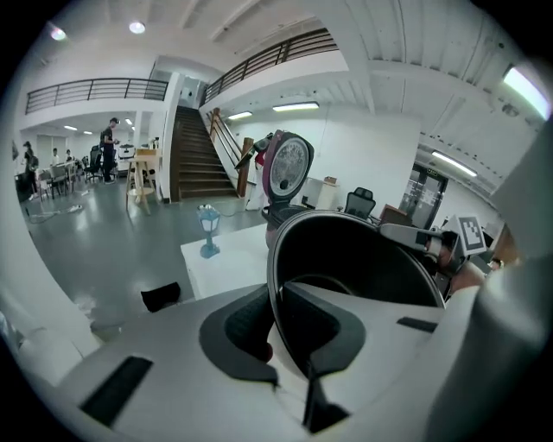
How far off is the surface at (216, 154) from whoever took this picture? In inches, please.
120.0
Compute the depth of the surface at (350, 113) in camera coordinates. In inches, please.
80.0
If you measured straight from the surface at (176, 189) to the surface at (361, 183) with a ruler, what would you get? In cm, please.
332.0
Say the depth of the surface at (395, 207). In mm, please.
1946
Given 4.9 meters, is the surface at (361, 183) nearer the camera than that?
Yes
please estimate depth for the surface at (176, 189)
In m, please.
1.743
